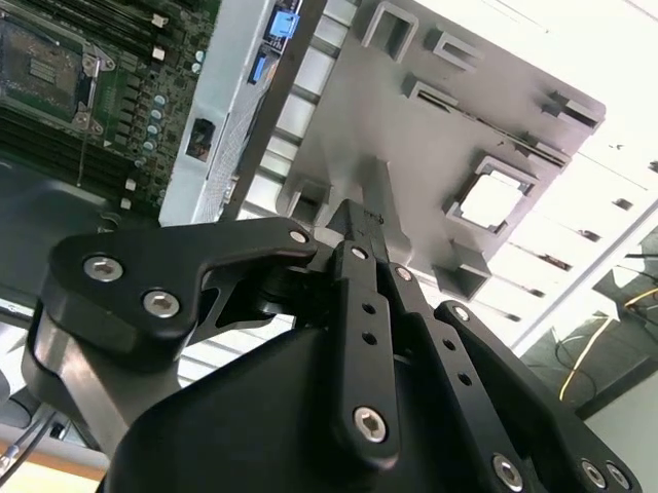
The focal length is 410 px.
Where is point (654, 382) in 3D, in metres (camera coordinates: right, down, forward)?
(1.263, 0.538, 1.555)

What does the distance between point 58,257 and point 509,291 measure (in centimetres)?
44.1

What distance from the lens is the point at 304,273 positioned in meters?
0.11

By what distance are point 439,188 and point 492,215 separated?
5.3 centimetres

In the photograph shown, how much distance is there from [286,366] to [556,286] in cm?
43.2

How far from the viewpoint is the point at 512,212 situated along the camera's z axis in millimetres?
376

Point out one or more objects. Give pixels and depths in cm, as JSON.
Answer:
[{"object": "cpu", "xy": [490, 200], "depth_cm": 35.8}]

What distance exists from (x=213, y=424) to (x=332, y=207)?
12.96 inches

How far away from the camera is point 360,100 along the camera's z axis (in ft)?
1.09

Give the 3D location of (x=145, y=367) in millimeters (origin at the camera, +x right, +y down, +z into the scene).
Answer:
(-32, 22, 71)

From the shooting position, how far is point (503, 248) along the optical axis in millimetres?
407

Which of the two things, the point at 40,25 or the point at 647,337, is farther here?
the point at 647,337

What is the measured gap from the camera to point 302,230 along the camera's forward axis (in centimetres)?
12.2

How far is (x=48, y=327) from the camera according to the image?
74mm

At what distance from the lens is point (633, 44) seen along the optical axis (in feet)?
1.01

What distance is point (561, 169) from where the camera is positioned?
331 mm

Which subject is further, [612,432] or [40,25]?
[612,432]

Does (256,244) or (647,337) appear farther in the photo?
(647,337)
